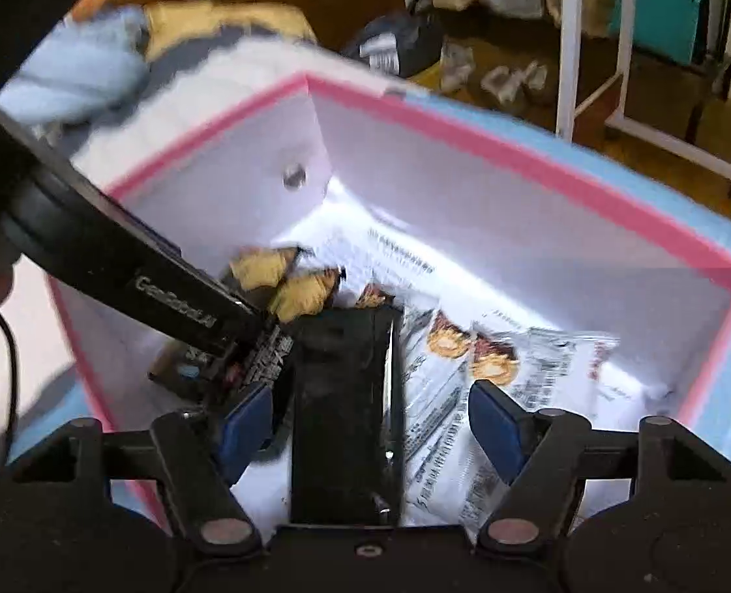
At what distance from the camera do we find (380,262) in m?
0.324

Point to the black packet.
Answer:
[342,403]

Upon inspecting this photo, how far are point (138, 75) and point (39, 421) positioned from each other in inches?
20.91

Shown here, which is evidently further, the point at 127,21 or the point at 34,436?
the point at 127,21

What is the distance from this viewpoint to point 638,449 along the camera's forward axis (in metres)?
0.076

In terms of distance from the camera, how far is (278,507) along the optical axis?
224 mm

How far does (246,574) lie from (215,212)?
0.949 feet

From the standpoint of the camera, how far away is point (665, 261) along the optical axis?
176mm

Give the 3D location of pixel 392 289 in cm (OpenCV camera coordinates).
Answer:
(1.7, -0.5, 30.7)

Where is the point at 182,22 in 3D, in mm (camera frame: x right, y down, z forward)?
(-338, -502, 746)

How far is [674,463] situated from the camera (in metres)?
0.074

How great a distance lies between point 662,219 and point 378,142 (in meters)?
0.177

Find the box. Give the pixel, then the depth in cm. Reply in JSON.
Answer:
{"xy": [720, 351], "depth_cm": 12.7}

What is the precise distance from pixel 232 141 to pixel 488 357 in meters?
0.204

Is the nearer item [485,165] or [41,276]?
[485,165]

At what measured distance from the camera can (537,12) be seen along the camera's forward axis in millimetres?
1155

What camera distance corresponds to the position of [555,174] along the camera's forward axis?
0.198 meters

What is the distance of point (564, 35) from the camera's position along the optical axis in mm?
656

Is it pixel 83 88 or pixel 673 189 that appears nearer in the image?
pixel 83 88

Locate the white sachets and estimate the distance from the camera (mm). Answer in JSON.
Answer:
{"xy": [449, 458], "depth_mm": 214}

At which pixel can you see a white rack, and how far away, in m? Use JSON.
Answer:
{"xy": [622, 44], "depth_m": 0.851}
